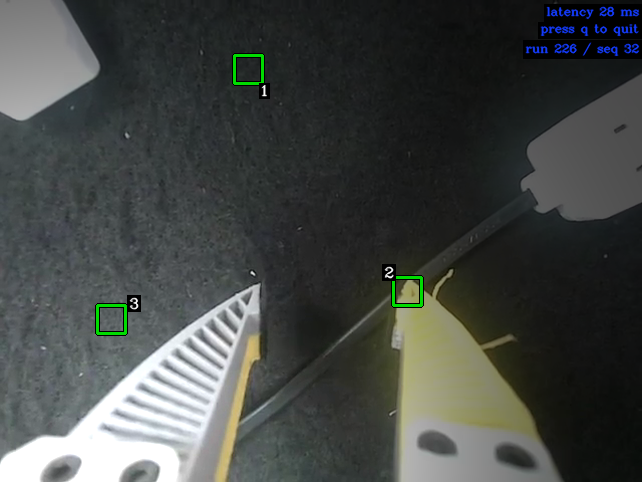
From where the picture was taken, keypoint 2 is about 12.0 cm away.
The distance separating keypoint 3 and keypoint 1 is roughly 8.7 cm.
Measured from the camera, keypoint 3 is 13.7 cm away.
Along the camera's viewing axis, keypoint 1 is 14.2 cm out.
